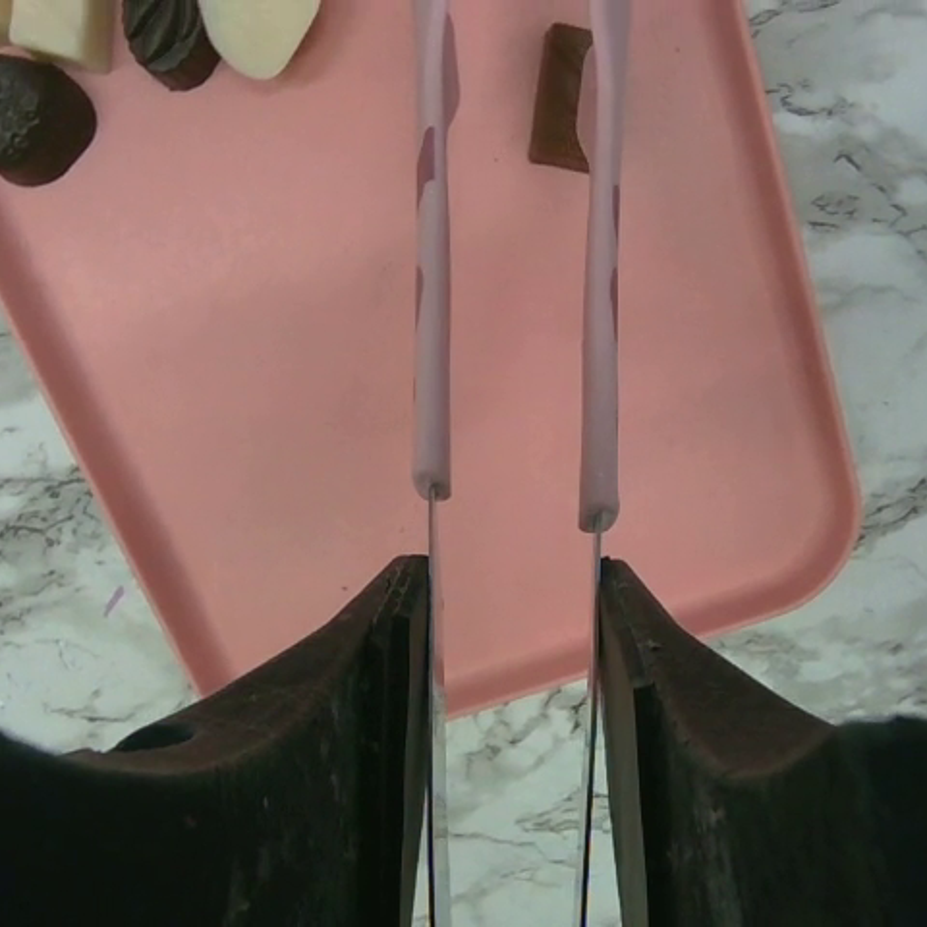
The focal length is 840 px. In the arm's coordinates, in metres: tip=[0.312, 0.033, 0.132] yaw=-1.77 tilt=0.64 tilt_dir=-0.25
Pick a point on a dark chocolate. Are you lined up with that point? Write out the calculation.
Dark chocolate: pixel (31, 114)
Where the gripper would land if lowered vertically: (517, 442)
Gap right in the image ≈ -0.125 m
Gap up in the image ≈ 0.094 m
Image right, in the arm's axes = (cos(yaw), sin(yaw)) = (cos(-1.77), sin(-1.77)) = (-0.198, -0.980)
Image up, in the arm's axes = (-sin(yaw), cos(yaw)) = (0.980, -0.198)
Move = gap right · image right + gap up · image up = -0.125 · (-0.198, -0.980) + 0.094 · (0.980, -0.198) = (0.117, 0.104) m
New position = tip + move = (0.312, 0.033) + (0.117, 0.104) = (0.429, 0.137) m
Length of the move = √(0.117² + 0.104²) = 0.157 m
Lined up (within 0.02 m)? 0.157 ≥ 0.02, so no
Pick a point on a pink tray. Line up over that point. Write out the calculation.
Pink tray: pixel (201, 269)
Where the gripper would land if lowered vertically: (517, 442)
Gap right in the image ≈ -0.091 m
Gap up in the image ≈ 0.054 m
Image right, in the arm's axes = (cos(yaw), sin(yaw)) = (cos(-1.77), sin(-1.77)) = (-0.198, -0.980)
Image up, in the arm's axes = (-sin(yaw), cos(yaw)) = (0.980, -0.198)
Move = gap right · image right + gap up · image up = -0.091 · (-0.198, -0.980) + 0.054 · (0.980, -0.198) = (0.071, 0.078) m
New position = tip + move = (0.312, 0.033) + (0.071, 0.078) = (0.383, 0.111) m
Length of the move = √(0.071² + 0.078²) = 0.105 m
Lined up already (within 0.02 m)? 0.105 ≥ 0.02, so no
